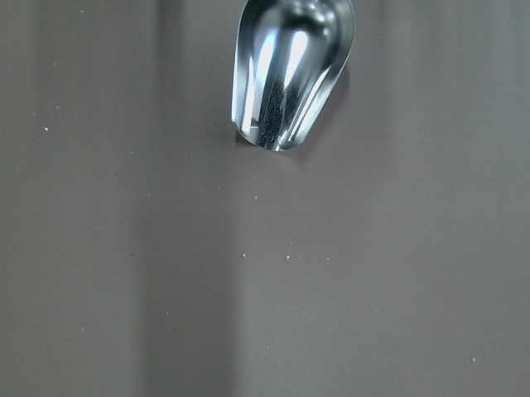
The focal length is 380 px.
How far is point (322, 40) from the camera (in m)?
0.330
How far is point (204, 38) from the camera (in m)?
0.363
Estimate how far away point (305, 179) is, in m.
0.356
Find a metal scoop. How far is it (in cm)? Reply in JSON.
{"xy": [293, 47], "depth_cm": 33.3}
